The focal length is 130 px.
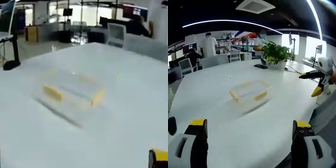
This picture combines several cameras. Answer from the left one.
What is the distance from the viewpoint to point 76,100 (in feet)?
1.225

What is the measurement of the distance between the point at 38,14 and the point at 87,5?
7.579ft

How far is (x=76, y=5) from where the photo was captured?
5.185 meters

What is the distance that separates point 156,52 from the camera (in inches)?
38.91

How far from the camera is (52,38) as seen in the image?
511.5cm

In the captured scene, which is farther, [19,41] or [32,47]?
[19,41]

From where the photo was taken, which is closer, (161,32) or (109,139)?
(109,139)

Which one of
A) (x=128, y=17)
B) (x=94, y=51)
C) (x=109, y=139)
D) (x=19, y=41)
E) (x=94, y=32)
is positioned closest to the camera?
(x=109, y=139)

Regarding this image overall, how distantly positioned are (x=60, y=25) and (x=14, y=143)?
5.682m

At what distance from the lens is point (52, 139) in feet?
0.810

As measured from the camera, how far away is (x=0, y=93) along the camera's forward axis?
37.8 centimetres

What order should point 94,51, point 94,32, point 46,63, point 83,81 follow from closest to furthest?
point 83,81 < point 46,63 < point 94,51 < point 94,32

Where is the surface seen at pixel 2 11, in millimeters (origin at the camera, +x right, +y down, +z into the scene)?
(-596, -574, 708)

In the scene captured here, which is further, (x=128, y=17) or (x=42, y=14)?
(x=42, y=14)

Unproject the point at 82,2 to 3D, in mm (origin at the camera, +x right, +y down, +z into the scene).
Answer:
(22, -3846, 5118)

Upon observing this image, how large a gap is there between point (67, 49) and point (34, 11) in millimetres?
5731

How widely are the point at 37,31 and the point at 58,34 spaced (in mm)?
951

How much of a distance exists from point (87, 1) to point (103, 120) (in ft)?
20.822

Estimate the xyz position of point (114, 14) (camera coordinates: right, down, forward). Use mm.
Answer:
(1436, -3211, 5214)

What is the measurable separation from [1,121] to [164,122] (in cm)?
45.1

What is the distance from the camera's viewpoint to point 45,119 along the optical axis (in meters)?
0.297

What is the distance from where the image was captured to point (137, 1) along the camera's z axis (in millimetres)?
4726

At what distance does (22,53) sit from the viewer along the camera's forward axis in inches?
134.60
